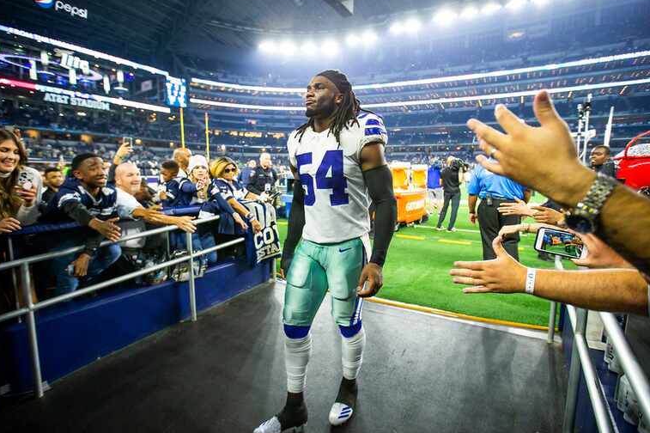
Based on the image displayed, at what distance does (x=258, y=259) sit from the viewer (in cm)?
467

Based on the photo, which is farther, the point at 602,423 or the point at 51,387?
the point at 51,387

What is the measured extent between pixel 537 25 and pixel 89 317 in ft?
202

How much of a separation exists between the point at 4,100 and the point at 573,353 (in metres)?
44.1

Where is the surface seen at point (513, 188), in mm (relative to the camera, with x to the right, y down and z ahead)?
(2669, -399, 4270)

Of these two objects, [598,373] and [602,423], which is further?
[598,373]

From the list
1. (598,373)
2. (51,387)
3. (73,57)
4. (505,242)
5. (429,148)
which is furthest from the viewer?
(429,148)

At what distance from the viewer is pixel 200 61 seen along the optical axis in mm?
49107

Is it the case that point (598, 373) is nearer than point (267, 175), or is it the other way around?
point (598, 373)

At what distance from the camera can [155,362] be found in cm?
297

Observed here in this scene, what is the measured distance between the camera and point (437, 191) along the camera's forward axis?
49.2ft

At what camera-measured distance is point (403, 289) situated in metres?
4.61

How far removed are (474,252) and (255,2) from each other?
33436 millimetres

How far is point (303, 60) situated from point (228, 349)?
62569 millimetres

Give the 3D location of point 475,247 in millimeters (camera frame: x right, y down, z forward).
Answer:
(3499, 720, 7056)

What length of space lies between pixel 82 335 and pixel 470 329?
12.7 feet

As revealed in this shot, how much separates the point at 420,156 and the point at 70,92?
136 ft

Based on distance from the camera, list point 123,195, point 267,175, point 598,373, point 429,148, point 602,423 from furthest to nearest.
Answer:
point 429,148
point 267,175
point 123,195
point 598,373
point 602,423

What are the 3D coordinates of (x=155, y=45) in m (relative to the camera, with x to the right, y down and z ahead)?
(-19.34, -19.61, 35.54)

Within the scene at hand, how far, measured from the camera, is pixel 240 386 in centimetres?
265

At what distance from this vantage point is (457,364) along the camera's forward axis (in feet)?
9.26

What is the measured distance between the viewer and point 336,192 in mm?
2099

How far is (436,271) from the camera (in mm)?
5362
